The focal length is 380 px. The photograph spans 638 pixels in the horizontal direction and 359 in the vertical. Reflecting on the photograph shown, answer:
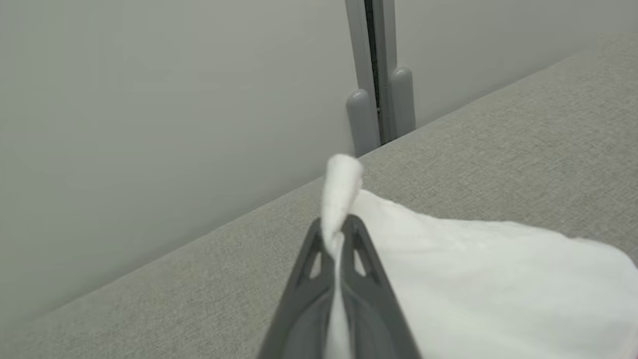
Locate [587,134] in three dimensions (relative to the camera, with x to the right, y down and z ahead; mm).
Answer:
(198, -34, 269)

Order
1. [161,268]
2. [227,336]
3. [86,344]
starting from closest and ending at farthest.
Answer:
[227,336] < [86,344] < [161,268]

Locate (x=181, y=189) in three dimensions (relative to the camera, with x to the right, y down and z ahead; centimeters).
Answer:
(-14.3, 1.1, 40.8)

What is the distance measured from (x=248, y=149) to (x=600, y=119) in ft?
1.077

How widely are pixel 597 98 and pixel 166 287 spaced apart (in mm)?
367

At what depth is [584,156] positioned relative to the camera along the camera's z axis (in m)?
0.252

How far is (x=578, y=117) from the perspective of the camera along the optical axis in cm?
28.8

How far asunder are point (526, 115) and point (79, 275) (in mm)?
462

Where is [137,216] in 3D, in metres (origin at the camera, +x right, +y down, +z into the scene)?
(-0.186, 0.039, 0.403)

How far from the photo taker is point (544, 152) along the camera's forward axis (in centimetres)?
26.7

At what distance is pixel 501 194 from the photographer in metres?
0.245

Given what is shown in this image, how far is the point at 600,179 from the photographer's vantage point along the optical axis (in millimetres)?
232

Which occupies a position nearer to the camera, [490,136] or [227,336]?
[227,336]

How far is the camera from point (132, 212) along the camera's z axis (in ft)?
1.311

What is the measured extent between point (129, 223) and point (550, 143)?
0.397 m

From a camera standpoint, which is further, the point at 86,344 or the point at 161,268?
the point at 161,268

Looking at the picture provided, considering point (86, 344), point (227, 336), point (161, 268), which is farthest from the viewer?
point (161, 268)

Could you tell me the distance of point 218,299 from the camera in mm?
247

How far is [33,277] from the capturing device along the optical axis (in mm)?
392

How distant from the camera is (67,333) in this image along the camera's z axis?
264 mm

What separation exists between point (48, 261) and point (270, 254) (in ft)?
0.885

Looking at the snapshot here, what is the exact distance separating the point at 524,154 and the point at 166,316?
0.272m
